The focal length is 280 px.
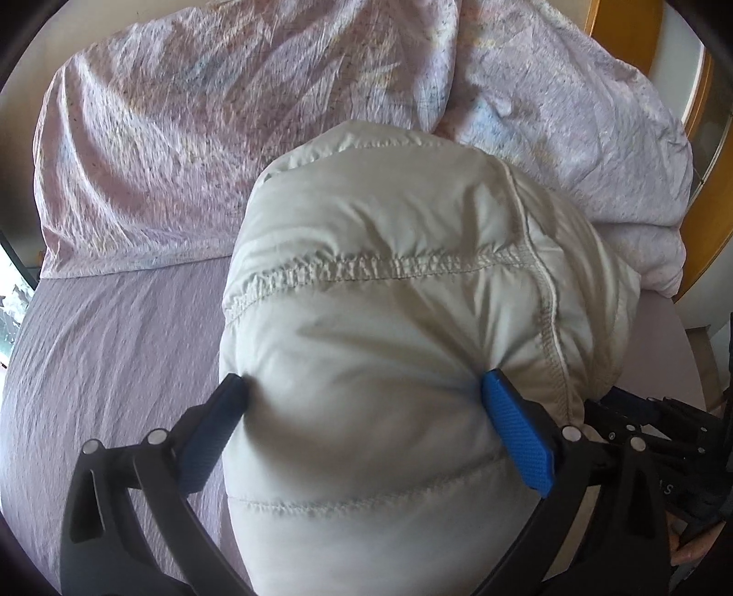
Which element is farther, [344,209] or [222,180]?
[222,180]

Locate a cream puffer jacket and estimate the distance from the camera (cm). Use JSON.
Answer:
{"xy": [393, 330], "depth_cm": 10.0}

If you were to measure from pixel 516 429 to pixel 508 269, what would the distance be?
67mm

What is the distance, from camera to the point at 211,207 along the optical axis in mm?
235

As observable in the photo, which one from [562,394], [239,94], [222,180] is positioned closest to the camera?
[562,394]

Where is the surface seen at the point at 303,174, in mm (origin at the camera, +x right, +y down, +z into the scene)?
(-31, -61, 129)

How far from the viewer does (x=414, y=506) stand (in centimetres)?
7.8

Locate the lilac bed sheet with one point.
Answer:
(106, 348)

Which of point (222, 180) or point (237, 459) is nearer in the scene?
point (237, 459)

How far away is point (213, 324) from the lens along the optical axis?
21.8cm

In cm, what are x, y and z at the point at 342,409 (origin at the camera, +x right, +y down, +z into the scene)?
(-0.7, 3.7, 8.9)

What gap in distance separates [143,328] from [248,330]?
188 mm

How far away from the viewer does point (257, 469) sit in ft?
0.279

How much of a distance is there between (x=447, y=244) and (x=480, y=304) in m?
0.028

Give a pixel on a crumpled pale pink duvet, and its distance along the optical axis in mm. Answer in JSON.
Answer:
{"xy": [228, 128], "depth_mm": 187}

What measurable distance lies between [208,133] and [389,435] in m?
0.255

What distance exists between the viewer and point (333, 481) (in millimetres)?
80

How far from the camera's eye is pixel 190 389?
182 mm

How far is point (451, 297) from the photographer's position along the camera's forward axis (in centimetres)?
10.9

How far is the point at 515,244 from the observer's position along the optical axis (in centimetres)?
11.6
